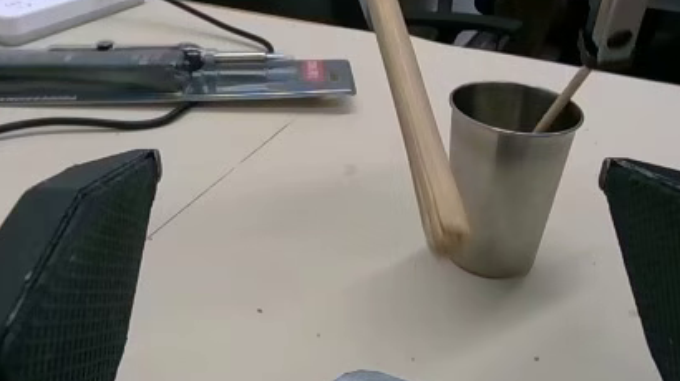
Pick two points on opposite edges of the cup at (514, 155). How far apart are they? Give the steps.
Real size ≈ 9.9 cm
Edge pixels: (511, 276), (517, 84)
Size in pixels = √((517 − 511)² + (276 − 84)²) = 192 px
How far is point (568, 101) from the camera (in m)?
0.315
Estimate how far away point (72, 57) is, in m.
0.512
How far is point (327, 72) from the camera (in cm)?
53.1
